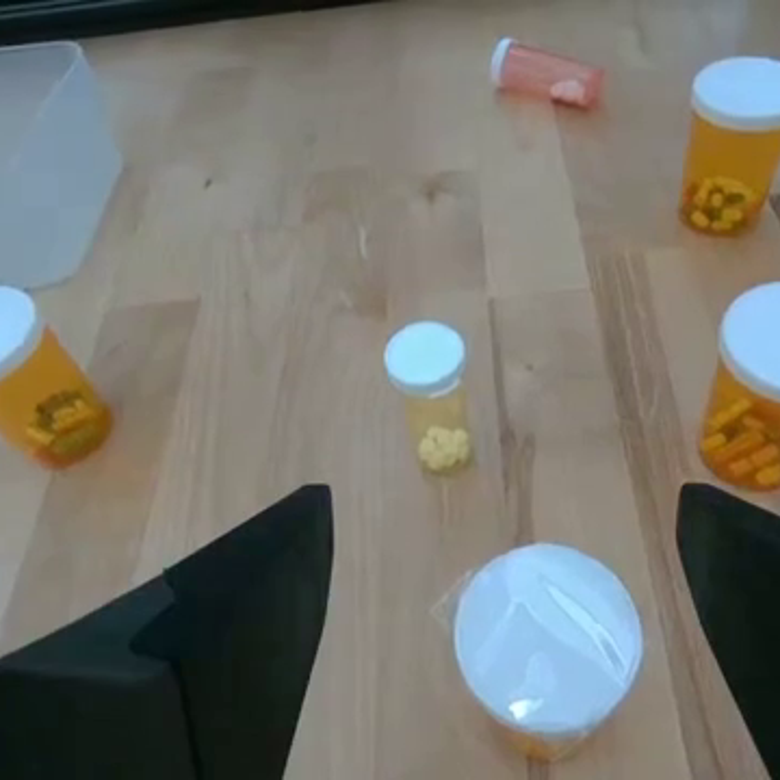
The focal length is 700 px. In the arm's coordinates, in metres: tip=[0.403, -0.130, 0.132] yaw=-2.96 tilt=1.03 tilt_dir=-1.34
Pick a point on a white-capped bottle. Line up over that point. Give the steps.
White-capped bottle: at (549, 635)
Spot straight below the gripper: (512, 664)
Offset right in the picture ≈ 0.008 m
Offset up in the picture ≈ 0.007 m
Picture right, in the arm's axes = (cos(yaw), sin(yaw)) = (cos(-2.96), sin(-2.96)) = (-0.984, -0.181)
Picture up, in the arm's axes = (-sin(yaw), cos(yaw)) = (0.181, -0.984)
Move = offset right × picture right + offset up × picture up = 0.008 × (-0.984, -0.181) + 0.007 × (0.181, -0.984) = (-0.007, -0.008) m
Target = tip + move = (0.403, -0.130) + (-0.007, -0.008) = (0.396, -0.138) m
Length of the move = √((-0.007)² + (-0.008)²) = 0.011 m
Already lined up (within 0.02 m)? 0.011 < 0.02, so yes
